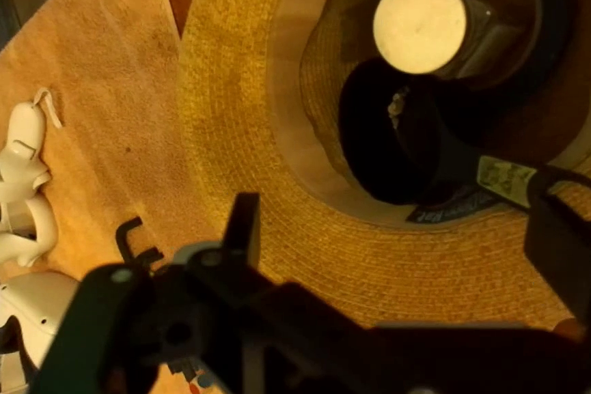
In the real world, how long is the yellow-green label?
2.3 cm.
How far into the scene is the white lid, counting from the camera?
22.0 cm.
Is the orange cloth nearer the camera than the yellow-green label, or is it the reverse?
The yellow-green label.
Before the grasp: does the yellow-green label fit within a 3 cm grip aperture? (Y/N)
Y.
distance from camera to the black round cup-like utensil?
32.0 cm.
